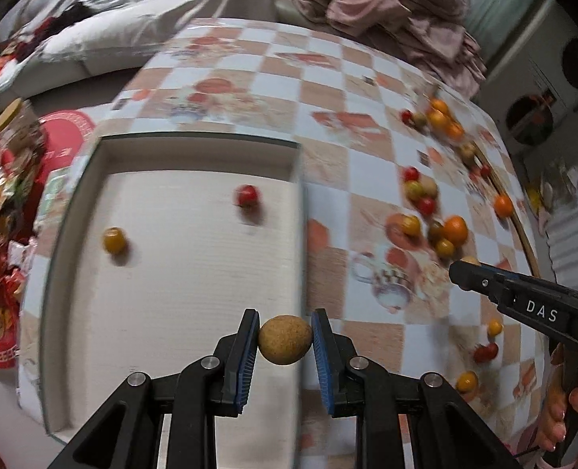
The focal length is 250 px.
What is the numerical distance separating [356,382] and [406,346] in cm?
17.1

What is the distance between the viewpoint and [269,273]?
19.8 cm

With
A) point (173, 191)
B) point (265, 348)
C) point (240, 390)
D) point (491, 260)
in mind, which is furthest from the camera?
point (491, 260)

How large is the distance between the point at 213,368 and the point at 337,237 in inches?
7.02

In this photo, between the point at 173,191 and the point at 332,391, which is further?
the point at 173,191

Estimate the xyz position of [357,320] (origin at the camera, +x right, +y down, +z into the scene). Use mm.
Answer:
(61, 75, 201)

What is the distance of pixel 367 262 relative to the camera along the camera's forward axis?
0.224 m

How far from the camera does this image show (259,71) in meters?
0.309

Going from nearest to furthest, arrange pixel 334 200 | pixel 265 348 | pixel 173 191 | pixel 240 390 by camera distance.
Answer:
pixel 240 390 → pixel 265 348 → pixel 173 191 → pixel 334 200

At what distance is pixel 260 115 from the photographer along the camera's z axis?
27.0 centimetres

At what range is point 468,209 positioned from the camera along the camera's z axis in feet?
0.940

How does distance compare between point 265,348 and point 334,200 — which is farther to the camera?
point 334,200

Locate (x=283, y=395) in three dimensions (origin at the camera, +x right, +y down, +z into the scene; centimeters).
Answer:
(-0.4, 12.3, 16.1)

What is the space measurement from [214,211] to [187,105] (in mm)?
163

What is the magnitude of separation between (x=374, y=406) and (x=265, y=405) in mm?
141

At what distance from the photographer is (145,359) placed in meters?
0.149

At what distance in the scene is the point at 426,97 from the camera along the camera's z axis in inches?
11.88

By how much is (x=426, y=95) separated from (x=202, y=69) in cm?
36.6

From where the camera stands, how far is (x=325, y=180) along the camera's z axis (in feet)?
0.817

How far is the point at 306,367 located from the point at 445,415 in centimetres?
15.1

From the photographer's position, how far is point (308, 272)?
0.209m

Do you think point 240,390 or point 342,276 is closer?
point 240,390

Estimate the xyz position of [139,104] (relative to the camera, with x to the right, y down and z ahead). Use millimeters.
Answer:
(-196, -177, 250)
